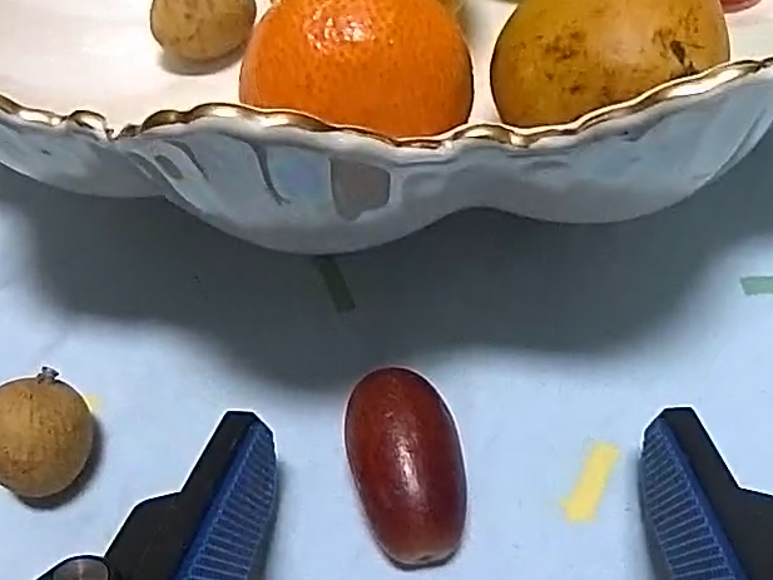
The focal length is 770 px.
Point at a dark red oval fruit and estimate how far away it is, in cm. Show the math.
Position in the image: (400, 436)
Opposite edges: (352, 477), (461, 455)
Apparent span = √((461 − 352)² + (477 − 455)²) = 111 px
True span ≈ 1.8 cm
Distance = focal length × true span ÷ apparent span = 770 × 1.8 ÷ 111 = 12.5 cm
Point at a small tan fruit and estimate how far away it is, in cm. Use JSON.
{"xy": [31, 431], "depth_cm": 11.5}
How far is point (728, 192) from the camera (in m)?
0.166
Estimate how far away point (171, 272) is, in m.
0.160
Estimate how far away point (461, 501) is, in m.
0.117
